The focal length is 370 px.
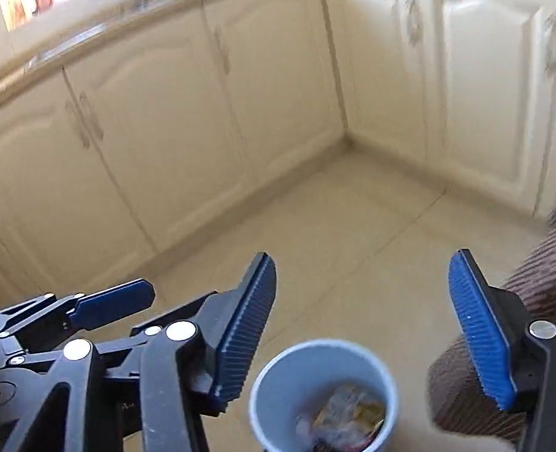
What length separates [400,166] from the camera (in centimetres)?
133.2

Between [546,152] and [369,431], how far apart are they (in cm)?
75.7

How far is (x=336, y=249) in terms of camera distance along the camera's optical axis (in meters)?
1.135

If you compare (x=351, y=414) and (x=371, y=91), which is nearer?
(x=351, y=414)

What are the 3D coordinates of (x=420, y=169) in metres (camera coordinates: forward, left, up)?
(1.233, -0.498, 0.192)

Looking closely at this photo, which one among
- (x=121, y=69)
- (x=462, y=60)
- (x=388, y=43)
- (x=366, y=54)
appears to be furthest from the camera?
(x=366, y=54)

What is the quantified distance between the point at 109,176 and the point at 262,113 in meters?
0.531

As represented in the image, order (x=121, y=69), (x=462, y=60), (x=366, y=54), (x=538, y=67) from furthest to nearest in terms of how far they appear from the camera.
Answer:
1. (x=366, y=54)
2. (x=121, y=69)
3. (x=462, y=60)
4. (x=538, y=67)

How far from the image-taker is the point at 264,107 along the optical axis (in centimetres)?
117.2

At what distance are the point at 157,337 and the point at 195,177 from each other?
1116mm

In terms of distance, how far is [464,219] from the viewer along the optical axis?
1.060 meters

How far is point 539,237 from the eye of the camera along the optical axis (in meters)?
0.905

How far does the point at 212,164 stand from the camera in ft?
3.840

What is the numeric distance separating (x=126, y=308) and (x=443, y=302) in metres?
0.861

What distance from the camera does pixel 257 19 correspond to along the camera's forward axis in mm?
998

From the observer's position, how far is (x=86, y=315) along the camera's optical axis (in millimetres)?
190

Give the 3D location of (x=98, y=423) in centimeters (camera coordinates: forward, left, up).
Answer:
(6.4, 3.9, -4.2)

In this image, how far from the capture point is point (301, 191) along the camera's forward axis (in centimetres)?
138.6

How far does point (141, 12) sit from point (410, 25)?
0.736m

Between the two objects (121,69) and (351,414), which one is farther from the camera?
(121,69)

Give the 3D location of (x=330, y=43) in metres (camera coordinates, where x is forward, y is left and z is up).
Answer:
(1.185, -0.167, 0.633)

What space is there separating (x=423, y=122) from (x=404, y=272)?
0.461 m

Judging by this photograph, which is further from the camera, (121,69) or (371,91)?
(371,91)
